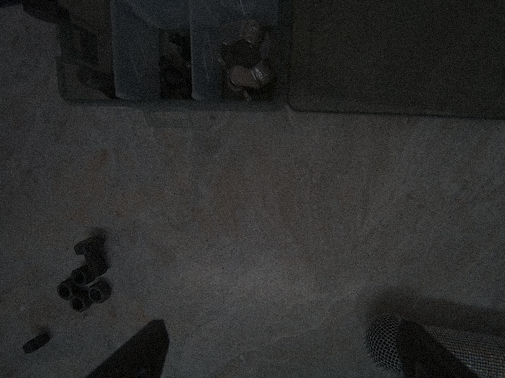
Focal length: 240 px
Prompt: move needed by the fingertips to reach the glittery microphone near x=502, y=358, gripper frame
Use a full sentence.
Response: Getting the fingertips onto the glittery microphone near x=502, y=358 requires moving 0.192 m right, 0.116 m down and 0.059 m forward.

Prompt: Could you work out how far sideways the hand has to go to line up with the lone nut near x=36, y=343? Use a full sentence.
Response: The left-right offset of the lone nut near x=36, y=343 with respect to the end effector is 0.311 m left.

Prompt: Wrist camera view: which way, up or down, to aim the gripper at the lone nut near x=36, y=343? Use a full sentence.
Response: As shown by the wrist cam, the gripper reaches the lone nut near x=36, y=343 in aim by moving down.

